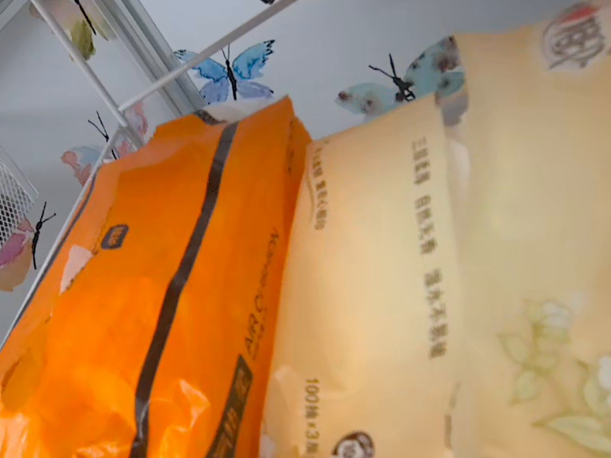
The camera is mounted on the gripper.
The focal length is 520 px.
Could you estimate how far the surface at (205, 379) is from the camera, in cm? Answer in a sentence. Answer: The distance from the camera to the surface at (205, 379) is 11.4 centimeters.
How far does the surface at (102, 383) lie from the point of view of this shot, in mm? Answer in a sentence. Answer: The distance between the lens and the surface at (102, 383) is 116 millimeters.
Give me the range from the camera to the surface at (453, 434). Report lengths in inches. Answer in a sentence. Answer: In this image, the depth of the surface at (453, 434) is roughly 4.1 inches.
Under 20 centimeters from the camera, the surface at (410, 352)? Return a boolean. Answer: true
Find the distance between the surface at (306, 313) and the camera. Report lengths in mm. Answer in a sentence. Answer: The surface at (306, 313) lies at roughly 140 millimeters from the camera.
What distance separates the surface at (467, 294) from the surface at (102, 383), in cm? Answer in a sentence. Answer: The Euclidean distance from the surface at (467, 294) to the surface at (102, 383) measures 8.2 centimeters.
